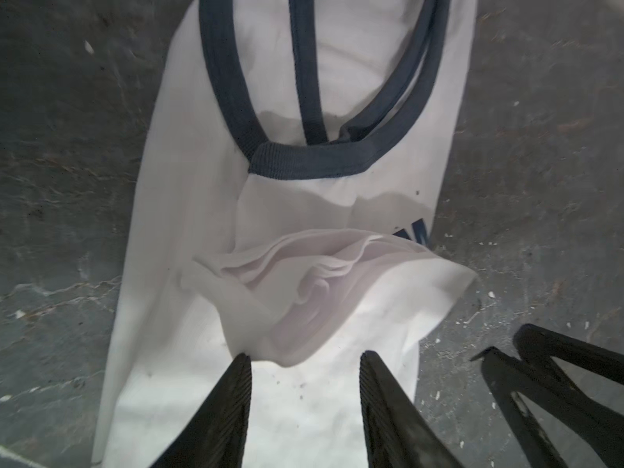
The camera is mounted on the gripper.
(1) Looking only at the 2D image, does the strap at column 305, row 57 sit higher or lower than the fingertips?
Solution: higher
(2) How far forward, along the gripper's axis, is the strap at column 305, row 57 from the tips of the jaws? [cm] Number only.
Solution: 12.9
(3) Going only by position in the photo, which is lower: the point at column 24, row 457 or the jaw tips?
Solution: the point at column 24, row 457
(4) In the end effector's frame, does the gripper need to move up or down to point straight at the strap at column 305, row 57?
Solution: up
